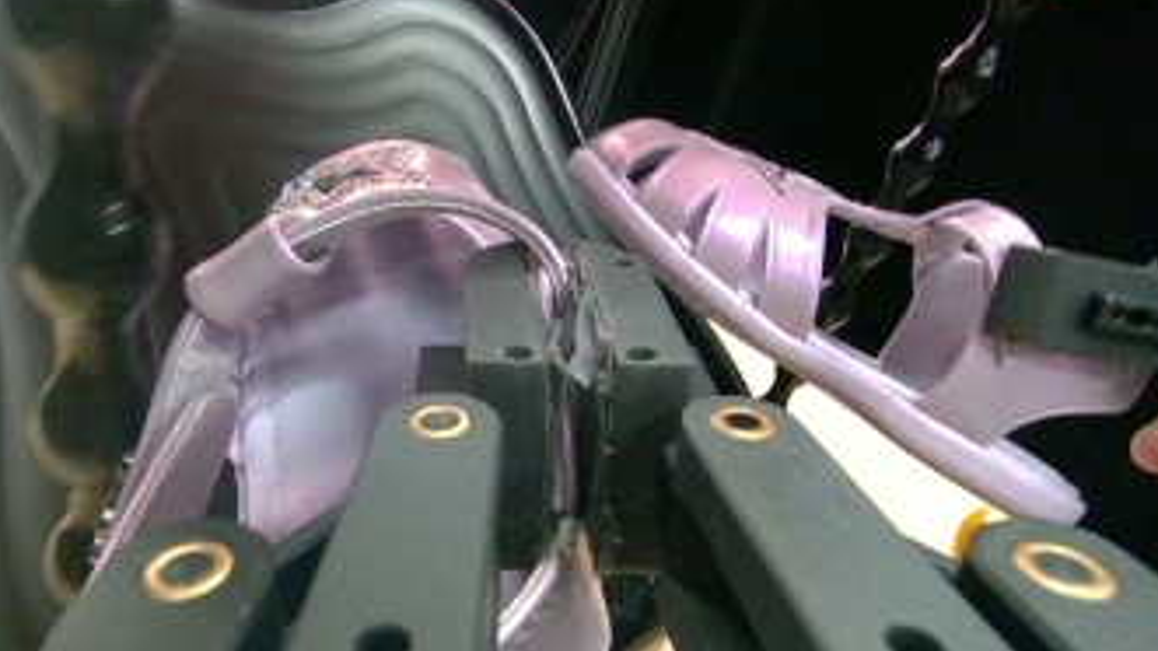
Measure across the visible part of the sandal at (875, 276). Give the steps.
Actual size ≈ 14.0 cm
Edge pixels: (642, 119), (1078, 412)
Size in pixels = √((1078 − 642)² + (412 − 119)²) = 525 px
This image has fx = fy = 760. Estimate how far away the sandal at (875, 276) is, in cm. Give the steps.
Distance from the camera = focal length × actual size / size in pixels = 760 × 14.0 / 525 = 20.3 cm
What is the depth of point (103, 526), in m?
0.10
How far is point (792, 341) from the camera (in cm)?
21.0
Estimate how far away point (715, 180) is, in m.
0.21
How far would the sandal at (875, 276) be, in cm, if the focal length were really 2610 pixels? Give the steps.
Distance from the camera = focal length × actual size / size in pixels = 2610 × 14.0 / 525 = 69.6 cm
